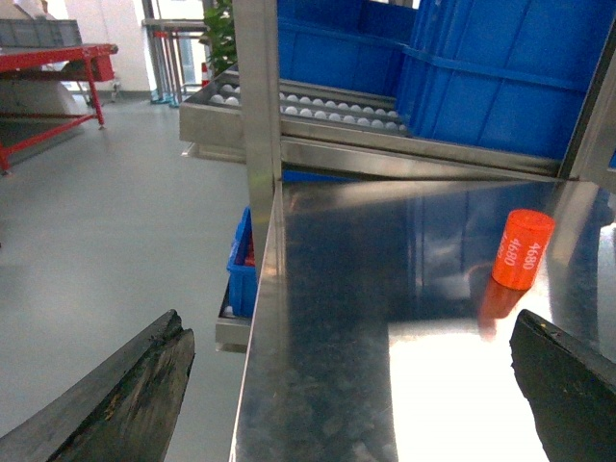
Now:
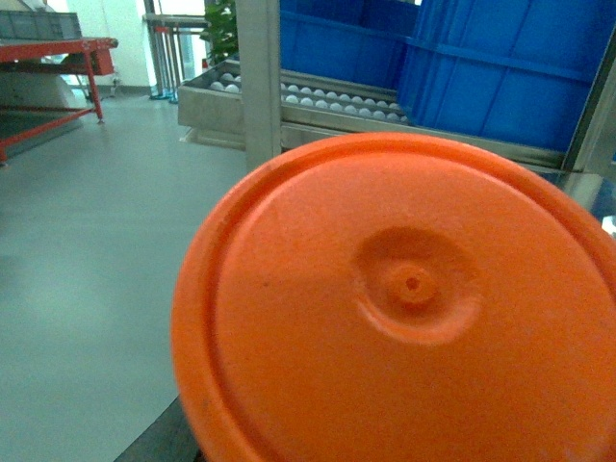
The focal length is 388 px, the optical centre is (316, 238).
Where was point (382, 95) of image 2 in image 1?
[380, 103]
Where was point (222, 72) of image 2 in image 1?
[222, 84]
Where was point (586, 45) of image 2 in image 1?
[580, 56]
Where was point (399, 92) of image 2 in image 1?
[398, 100]
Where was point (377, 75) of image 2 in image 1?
[376, 83]
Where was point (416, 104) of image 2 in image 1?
[413, 114]
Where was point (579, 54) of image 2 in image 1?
[573, 64]
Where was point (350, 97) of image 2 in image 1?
[349, 106]
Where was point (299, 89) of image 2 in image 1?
[299, 98]
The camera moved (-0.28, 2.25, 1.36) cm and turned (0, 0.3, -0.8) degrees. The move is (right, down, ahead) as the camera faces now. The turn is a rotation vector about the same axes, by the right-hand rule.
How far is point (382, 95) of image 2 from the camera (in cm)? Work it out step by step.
In image 1: (380, 103)
Lens distortion: small
Without the rotation = (380, 103) rotated by (0, -0.3, 0.8) degrees = (380, 104)
Parallax in y = 104 - 95 = 9 px, too small to triangulate
Depth: about 114.4 cm
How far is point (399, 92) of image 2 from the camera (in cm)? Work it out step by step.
In image 1: (398, 100)
Lens distortion: small
Without the rotation = (398, 100) rotated by (0, -0.3, 0.8) degrees = (398, 101)
Parallax in y = 101 - 92 = 9 px, too small to triangulate
Depth: about 101.9 cm
